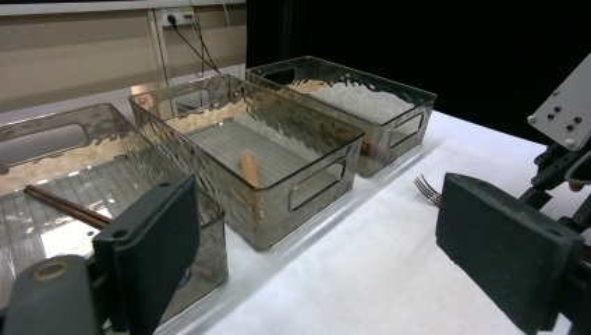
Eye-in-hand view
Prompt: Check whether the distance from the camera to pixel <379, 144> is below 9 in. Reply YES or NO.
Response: NO

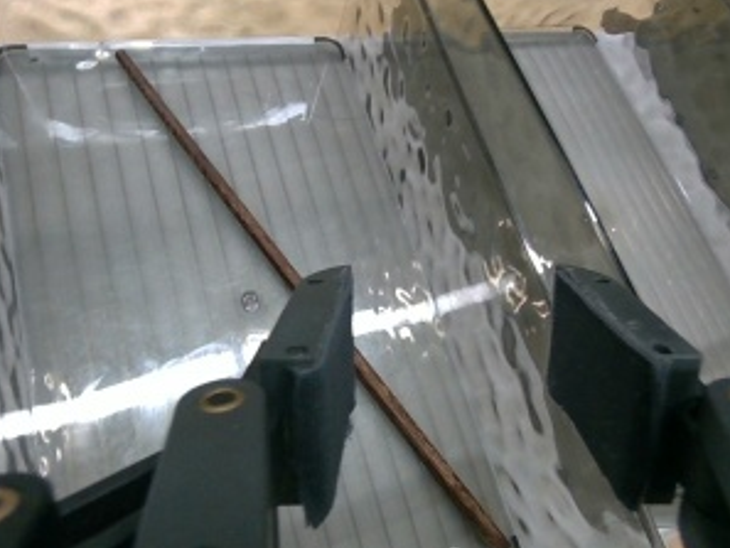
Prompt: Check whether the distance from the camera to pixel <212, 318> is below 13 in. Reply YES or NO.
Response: YES

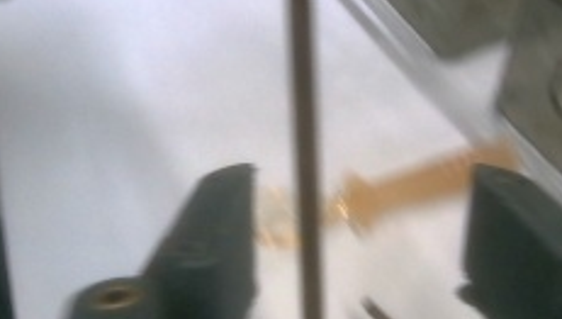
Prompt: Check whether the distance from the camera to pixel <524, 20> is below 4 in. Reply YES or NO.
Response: NO

